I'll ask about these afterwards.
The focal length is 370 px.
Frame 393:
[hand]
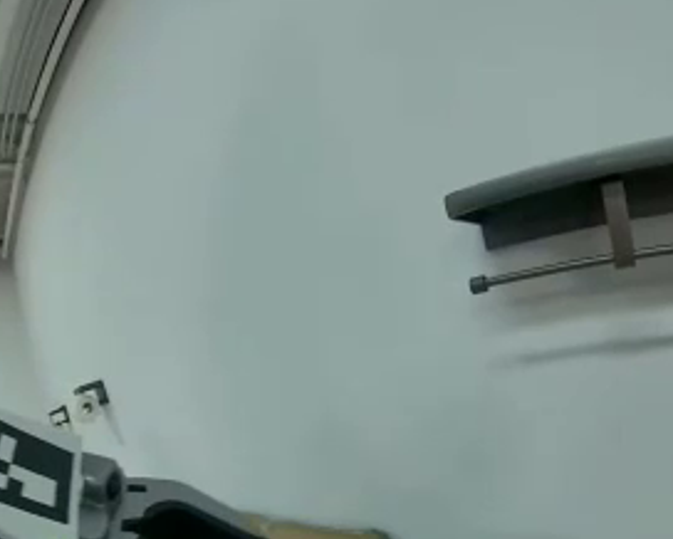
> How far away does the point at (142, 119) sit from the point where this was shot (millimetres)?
1042
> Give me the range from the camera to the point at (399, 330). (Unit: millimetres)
500
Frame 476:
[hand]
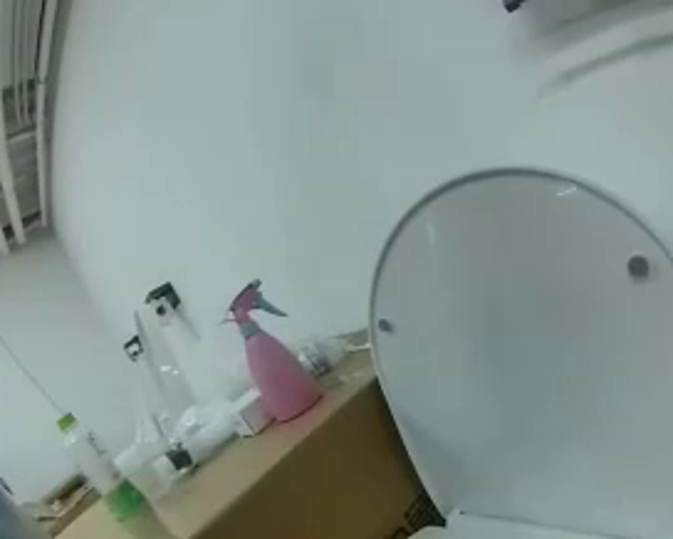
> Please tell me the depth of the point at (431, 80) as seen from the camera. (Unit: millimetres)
592
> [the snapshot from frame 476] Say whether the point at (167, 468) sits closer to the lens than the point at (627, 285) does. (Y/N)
N.
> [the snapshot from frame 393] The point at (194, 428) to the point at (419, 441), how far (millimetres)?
688
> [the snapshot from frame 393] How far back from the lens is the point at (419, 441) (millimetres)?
475
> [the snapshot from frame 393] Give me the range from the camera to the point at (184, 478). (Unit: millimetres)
1019
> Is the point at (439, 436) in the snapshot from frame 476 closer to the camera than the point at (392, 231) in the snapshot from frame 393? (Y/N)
Y.
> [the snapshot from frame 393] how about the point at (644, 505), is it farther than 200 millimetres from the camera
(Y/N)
Y.
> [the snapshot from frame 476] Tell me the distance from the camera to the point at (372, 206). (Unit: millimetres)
756
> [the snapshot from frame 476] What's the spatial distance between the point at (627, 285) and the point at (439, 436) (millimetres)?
288
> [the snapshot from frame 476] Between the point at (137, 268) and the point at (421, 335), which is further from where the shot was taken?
point at (137, 268)
